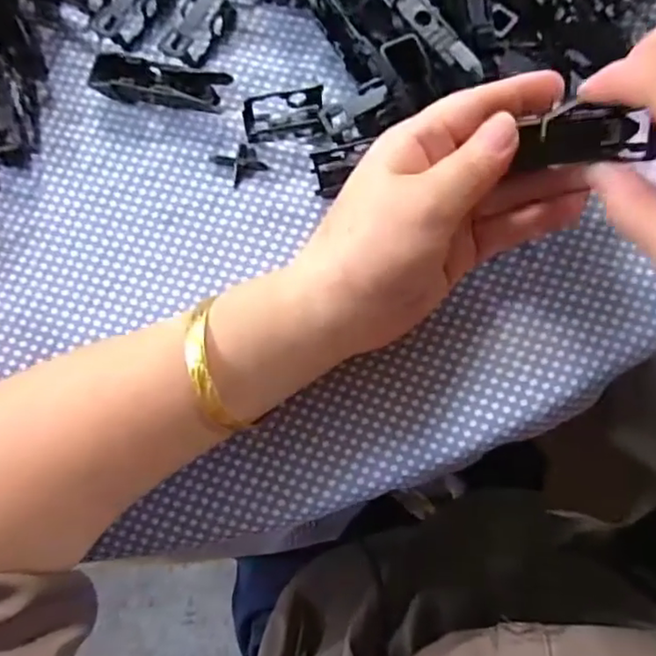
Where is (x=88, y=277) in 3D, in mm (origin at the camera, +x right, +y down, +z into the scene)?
(-112, -23, 294)

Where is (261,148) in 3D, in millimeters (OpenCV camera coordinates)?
(-30, -84, 289)

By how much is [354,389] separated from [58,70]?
0.720ft

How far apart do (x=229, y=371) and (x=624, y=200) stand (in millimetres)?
159

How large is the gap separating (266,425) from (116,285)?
99 mm

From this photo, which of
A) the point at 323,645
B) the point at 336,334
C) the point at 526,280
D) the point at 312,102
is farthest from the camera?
the point at 323,645

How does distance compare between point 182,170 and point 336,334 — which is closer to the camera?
point 336,334

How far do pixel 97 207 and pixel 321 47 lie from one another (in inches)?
5.27

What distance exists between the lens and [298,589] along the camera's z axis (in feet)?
1.532

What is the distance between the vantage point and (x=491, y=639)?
0.275m

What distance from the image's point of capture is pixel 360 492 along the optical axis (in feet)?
0.835

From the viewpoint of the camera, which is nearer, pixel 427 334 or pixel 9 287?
pixel 427 334

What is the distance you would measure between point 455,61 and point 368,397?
14.9 cm

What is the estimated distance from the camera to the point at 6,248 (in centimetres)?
30.2

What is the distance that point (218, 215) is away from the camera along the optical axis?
0.289 metres

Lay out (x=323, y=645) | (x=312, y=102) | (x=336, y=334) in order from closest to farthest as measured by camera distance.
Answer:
(x=336, y=334) < (x=312, y=102) < (x=323, y=645)

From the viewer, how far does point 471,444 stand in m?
0.250

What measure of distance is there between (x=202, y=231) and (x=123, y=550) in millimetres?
149

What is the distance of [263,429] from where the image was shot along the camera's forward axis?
265 millimetres

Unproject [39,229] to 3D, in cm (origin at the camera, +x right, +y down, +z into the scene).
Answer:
(-13.7, -4.6, 30.2)

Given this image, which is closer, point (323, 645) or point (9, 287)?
point (9, 287)

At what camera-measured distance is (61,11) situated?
12.68 inches

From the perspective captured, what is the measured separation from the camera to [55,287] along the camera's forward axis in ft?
0.964
